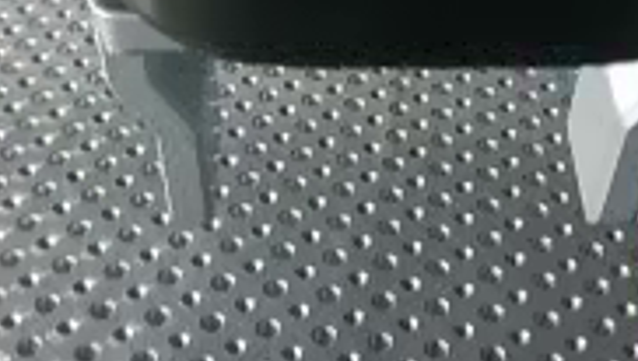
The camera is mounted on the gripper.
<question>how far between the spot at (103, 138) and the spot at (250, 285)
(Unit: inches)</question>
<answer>~4.2 in</answer>
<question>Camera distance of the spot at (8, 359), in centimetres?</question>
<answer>~36.3 cm</answer>
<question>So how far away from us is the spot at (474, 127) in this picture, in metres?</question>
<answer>~0.475 m</answer>
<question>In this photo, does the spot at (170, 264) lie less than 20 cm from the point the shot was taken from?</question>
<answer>no</answer>
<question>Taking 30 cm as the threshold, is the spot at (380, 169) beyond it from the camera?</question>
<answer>yes</answer>
